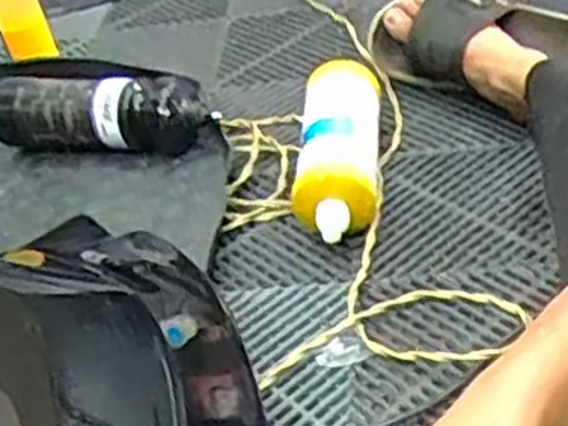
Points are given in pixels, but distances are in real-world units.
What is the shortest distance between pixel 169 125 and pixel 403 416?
46.1 centimetres

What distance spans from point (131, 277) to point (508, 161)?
1.423 ft

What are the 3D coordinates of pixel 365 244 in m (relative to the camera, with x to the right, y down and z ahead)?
(0.079, 0.031, 0.875)

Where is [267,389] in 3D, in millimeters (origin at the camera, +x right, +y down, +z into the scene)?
(-14, 150, 770)

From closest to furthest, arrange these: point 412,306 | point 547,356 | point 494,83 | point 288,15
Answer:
1. point 547,356
2. point 412,306
3. point 494,83
4. point 288,15

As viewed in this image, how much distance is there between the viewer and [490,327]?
774 mm

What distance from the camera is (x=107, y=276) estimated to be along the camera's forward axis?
0.723m

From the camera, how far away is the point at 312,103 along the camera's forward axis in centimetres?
94.0

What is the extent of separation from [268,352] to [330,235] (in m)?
0.134

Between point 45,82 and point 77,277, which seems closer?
point 77,277

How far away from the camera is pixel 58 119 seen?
1.051 m

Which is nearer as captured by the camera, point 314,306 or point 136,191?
point 314,306

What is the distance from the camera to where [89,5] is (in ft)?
4.483

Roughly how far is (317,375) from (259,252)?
0.593 ft

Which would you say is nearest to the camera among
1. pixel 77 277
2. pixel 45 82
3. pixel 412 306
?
pixel 77 277

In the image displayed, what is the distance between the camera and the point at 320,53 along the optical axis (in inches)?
47.46

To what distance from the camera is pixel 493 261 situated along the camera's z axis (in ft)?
2.765

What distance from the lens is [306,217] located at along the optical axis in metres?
0.870

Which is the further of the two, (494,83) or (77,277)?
(494,83)

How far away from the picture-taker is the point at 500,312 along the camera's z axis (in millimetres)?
789

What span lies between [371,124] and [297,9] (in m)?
0.396

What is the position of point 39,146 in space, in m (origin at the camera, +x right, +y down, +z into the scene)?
(-0.272, -0.073, 1.062)

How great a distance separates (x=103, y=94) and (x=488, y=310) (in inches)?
19.14
